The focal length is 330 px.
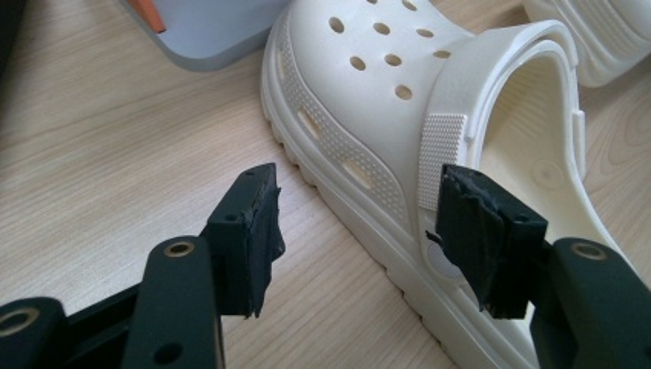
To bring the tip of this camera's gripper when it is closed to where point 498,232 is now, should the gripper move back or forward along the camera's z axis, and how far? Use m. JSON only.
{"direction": "back", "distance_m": 0.037}

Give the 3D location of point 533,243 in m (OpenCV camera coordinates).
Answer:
(0.045, 0.013, 0.071)

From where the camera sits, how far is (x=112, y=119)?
185 mm

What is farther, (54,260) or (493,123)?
(493,123)

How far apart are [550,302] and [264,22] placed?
0.220 metres

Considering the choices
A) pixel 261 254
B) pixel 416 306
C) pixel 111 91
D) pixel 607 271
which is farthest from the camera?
pixel 111 91

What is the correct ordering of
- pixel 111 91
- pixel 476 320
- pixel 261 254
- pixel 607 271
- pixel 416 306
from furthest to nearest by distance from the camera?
pixel 111 91, pixel 416 306, pixel 476 320, pixel 261 254, pixel 607 271

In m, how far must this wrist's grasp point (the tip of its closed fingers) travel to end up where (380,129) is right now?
0.043

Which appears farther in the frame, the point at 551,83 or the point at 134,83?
the point at 134,83

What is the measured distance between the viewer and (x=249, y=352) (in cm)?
15.7

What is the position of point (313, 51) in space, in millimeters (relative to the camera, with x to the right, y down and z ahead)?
(-6, -64, 160)

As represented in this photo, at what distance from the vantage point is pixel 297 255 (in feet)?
0.584

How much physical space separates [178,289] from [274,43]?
0.527 ft

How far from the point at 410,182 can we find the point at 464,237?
0.172 feet

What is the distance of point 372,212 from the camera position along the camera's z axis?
16.2cm

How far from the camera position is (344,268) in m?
0.181

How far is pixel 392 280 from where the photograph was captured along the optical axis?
0.585ft

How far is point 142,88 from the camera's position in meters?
0.195

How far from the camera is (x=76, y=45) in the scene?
0.197 meters

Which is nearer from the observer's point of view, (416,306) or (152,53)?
(416,306)

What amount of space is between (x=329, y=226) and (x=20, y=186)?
0.156 m

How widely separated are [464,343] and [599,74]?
0.805 ft

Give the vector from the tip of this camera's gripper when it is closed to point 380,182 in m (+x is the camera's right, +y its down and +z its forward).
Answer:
(0.015, -0.003, 0.039)

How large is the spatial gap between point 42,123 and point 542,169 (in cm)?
26.2

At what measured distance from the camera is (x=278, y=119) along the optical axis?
187mm

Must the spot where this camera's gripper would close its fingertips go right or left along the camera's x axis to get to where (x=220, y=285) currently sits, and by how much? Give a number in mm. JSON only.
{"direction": "left", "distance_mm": 33}

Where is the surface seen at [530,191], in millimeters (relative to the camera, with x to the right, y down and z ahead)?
(110, 4, 178)
